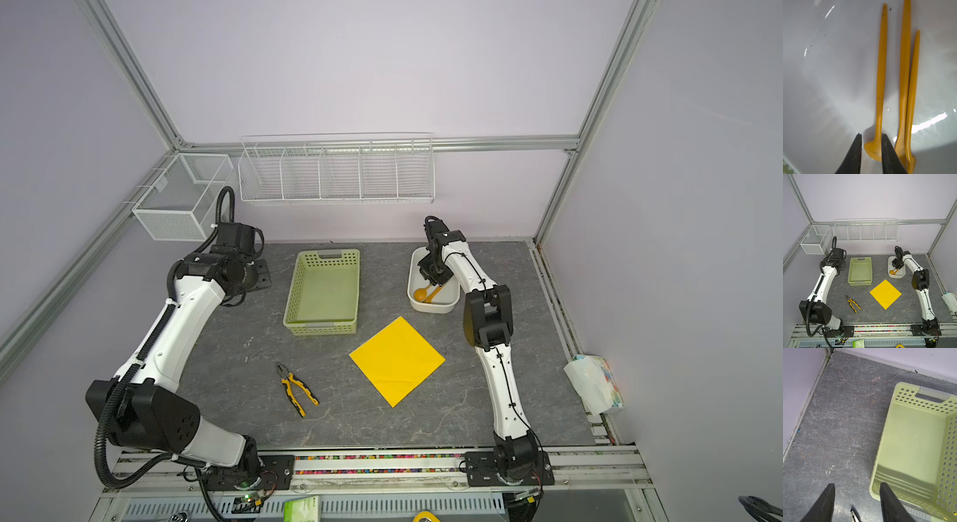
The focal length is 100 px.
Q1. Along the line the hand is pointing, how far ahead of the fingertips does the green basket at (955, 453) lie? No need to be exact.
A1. Estimated 6 inches.

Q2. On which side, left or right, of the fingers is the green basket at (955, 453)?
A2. Easy: right.

